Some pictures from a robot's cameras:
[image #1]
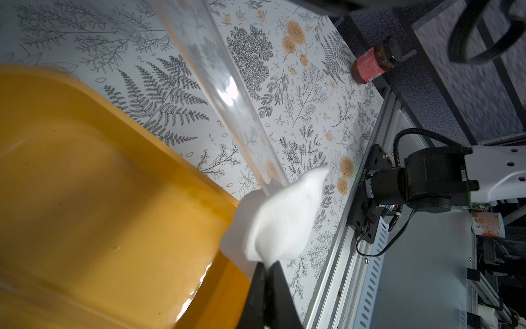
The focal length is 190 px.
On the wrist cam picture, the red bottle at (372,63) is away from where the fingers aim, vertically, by 8.8 centimetres up.
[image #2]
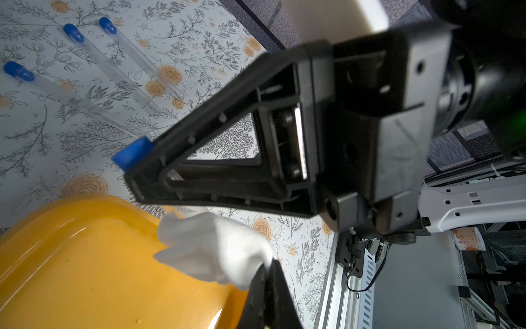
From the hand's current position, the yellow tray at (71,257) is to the left.
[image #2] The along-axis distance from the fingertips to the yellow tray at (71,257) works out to 6.8 centimetres.
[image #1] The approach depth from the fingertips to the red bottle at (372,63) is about 37.7 centimetres.
